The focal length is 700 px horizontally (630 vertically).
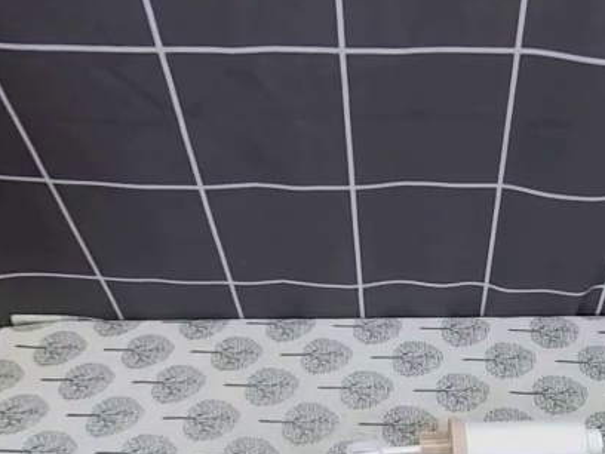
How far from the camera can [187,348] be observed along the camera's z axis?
69.8 centimetres

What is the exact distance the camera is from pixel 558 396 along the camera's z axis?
22.87 inches

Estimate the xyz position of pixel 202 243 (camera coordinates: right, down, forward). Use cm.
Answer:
(-8.9, 1.9, 67.1)

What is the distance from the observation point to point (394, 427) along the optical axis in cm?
58.0

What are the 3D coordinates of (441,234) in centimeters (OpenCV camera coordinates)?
(12.5, 0.6, 63.1)

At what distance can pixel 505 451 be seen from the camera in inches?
21.08

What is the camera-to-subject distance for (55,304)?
73.9 centimetres

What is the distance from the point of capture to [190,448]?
0.595 m

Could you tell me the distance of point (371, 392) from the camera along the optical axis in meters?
0.621

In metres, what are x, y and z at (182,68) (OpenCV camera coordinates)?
(-0.080, -0.121, 0.550)

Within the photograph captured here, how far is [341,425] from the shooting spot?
1.942 feet

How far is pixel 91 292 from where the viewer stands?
730 mm
